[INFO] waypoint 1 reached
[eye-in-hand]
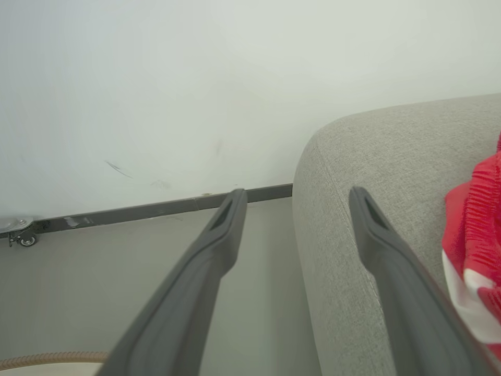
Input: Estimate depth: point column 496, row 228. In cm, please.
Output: About 13.8 centimeters.
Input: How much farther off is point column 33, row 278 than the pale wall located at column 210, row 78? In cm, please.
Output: About 12.8 centimeters.
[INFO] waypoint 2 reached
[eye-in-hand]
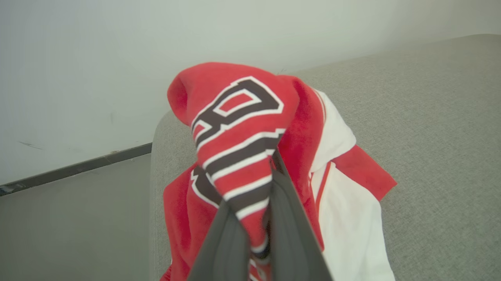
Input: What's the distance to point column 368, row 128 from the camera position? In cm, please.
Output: About 27.3 centimeters.
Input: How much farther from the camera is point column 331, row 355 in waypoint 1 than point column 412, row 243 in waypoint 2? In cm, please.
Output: 4.9 centimeters.
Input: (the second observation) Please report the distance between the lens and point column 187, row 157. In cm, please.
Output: About 28.0 centimeters.
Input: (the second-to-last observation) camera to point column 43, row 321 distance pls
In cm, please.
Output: About 60.5 centimeters.
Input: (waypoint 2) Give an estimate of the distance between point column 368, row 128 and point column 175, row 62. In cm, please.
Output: About 54.4 centimeters.
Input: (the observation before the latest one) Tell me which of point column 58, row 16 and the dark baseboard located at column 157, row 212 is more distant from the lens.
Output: The dark baseboard located at column 157, row 212.
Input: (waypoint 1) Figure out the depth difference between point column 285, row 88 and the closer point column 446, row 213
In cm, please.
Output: About 42.5 centimeters.
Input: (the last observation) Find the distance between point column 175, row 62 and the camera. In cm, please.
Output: About 57.8 centimeters.
